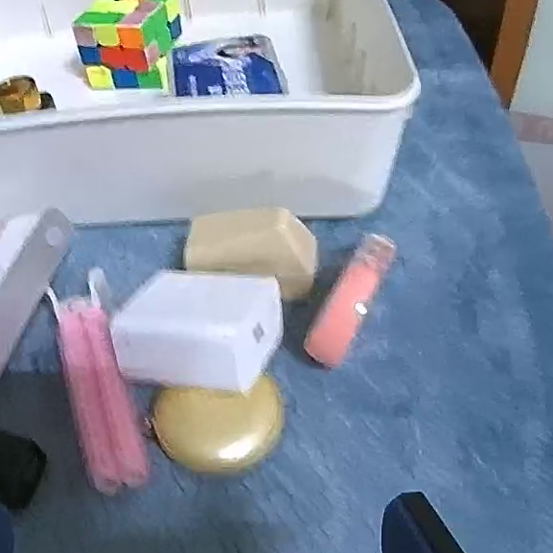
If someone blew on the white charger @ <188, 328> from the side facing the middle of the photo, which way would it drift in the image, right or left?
left

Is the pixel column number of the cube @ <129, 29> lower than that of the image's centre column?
yes

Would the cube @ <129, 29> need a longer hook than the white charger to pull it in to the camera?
yes

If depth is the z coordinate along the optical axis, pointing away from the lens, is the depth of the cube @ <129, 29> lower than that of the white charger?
no

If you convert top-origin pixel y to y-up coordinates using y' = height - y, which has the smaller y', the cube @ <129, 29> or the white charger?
the white charger

